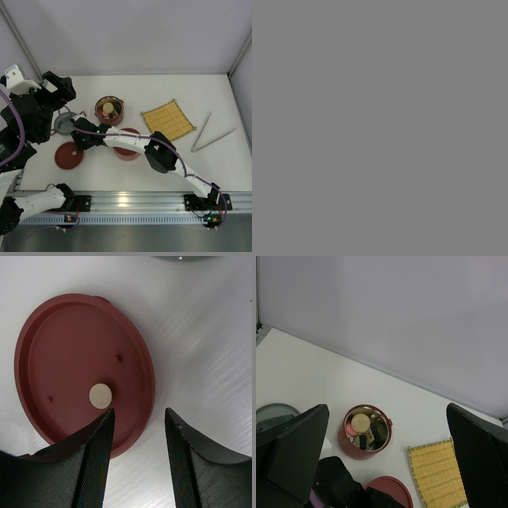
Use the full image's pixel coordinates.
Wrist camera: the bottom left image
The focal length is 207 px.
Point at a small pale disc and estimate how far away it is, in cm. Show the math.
Pixel: (100, 396)
Edges: (100, 383), (100, 409)
Apparent size = 409 - 383 = 26 px
Real size ≈ 2.2 cm
Distance = focal length * real size / apparent size = 207 * 2.2 / 26 = 17.5 cm
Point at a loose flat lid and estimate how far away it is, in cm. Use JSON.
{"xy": [80, 366], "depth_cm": 18.2}
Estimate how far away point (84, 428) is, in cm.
10.3
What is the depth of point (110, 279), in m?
0.162
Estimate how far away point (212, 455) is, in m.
0.071
